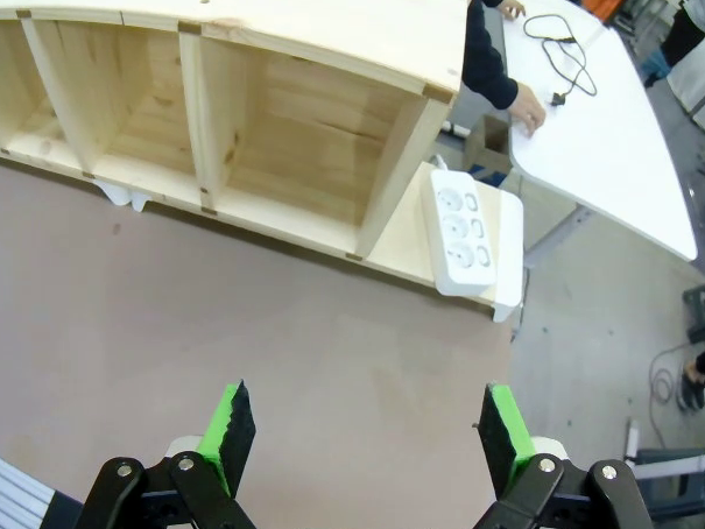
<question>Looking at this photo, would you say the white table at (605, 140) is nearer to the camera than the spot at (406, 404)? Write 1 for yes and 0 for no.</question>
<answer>0</answer>
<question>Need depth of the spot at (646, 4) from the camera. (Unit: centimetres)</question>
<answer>319.5 cm.</answer>
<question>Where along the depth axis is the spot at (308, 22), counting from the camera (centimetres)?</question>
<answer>28.1 cm.</answer>
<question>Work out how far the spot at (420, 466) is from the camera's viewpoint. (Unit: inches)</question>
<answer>19.1 in.</answer>
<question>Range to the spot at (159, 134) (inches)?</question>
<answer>20.9 in.</answer>
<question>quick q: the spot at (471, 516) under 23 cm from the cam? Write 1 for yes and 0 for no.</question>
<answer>0</answer>
